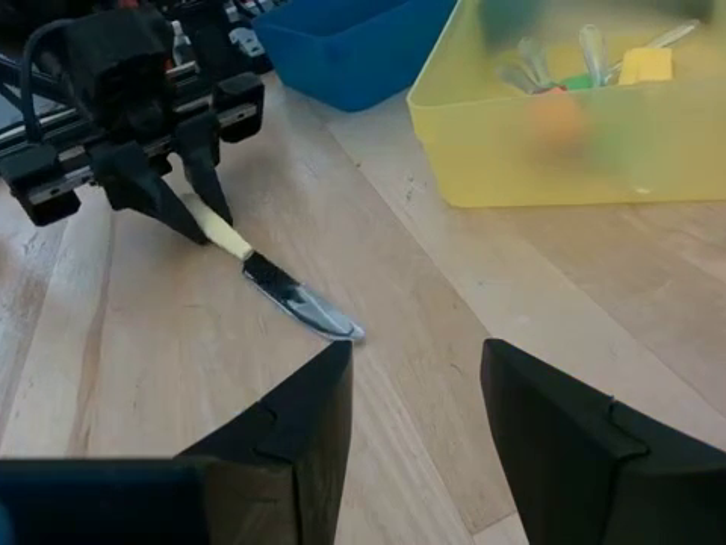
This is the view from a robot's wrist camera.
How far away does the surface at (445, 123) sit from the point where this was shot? 245 mm.
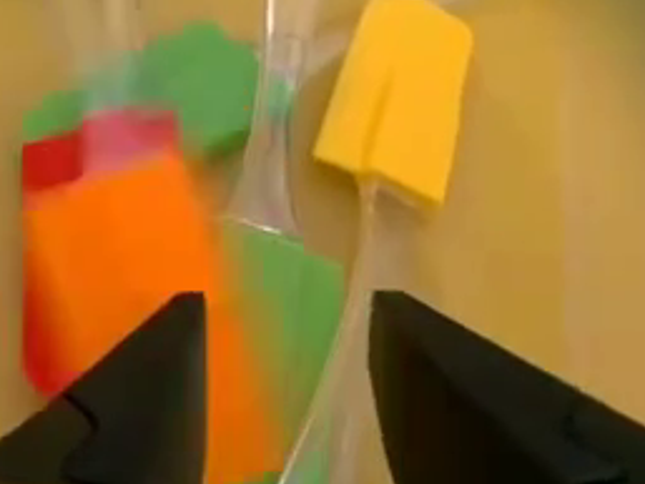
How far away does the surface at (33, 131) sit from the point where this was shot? 160 mm.
